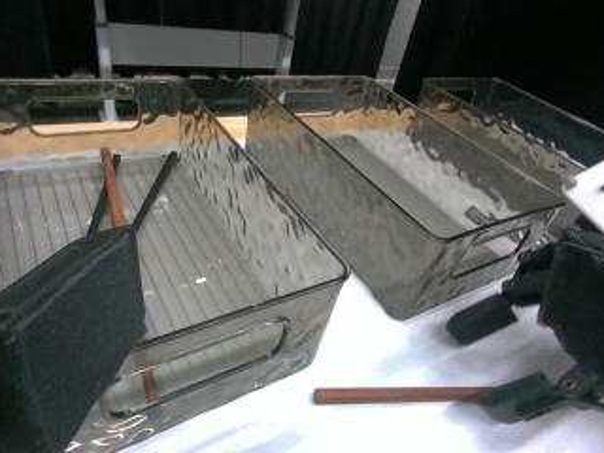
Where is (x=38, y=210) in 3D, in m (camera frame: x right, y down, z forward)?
(-0.196, -0.012, 0.304)

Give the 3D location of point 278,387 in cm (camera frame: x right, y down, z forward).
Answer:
(-1.3, 9.2, 23.2)

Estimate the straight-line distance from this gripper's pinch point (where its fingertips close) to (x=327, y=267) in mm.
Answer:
109

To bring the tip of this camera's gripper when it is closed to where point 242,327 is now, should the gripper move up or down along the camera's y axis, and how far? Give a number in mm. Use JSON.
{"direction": "down", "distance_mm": 36}

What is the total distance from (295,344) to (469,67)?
5.012 ft

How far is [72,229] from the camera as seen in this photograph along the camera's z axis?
295 mm

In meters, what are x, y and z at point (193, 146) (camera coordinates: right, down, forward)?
(-0.094, -0.070, 0.357)

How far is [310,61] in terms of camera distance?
2409 mm

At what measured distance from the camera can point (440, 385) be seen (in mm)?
255

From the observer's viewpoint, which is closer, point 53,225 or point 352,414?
point 352,414

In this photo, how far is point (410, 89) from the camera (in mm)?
1593

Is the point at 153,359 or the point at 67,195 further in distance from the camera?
the point at 67,195

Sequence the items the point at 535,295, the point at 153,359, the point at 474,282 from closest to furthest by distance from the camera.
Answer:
the point at 153,359 < the point at 535,295 < the point at 474,282

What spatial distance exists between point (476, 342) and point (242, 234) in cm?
18.5

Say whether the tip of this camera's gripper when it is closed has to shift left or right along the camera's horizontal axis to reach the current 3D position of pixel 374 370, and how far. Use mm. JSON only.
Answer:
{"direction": "right", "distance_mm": 35}

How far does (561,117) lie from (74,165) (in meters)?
0.564

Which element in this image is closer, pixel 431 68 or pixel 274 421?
pixel 274 421

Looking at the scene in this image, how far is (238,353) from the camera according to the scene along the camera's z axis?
0.241 m

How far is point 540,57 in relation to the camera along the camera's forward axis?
1.220 meters

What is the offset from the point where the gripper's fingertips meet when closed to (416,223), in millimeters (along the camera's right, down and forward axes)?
(60, -9, 138)

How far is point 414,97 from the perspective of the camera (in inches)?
63.15

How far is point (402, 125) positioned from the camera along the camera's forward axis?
44.3 centimetres

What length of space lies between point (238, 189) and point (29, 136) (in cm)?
18.0

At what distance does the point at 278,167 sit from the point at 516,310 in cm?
23.6

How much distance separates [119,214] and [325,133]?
0.275 meters

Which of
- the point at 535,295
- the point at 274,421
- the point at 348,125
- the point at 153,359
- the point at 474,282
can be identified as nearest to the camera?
the point at 153,359

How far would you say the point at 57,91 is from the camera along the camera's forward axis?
12.39 inches
